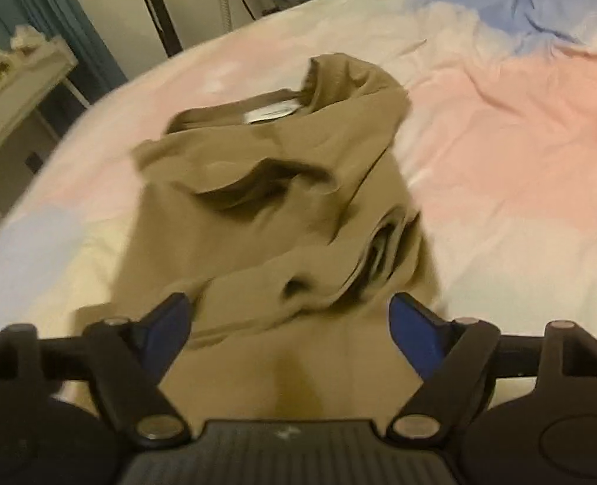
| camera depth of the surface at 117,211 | 44.5 cm. |
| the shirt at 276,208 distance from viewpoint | 30.9 cm. |
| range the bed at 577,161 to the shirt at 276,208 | 21.5 cm. |
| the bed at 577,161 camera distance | 25.1 cm. |
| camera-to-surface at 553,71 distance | 31.7 cm. |
